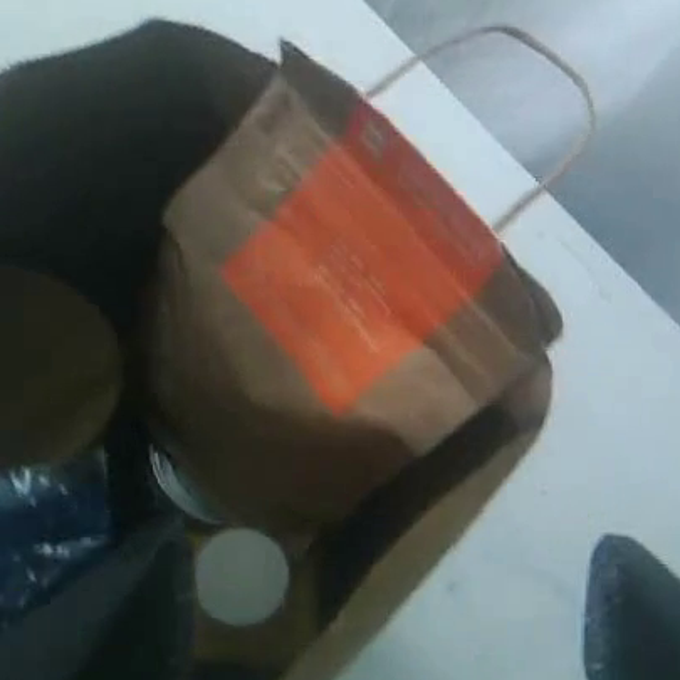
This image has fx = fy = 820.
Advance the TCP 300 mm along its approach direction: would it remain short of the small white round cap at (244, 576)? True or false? false
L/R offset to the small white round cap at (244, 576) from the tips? left by 54 mm
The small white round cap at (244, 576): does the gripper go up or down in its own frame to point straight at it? down
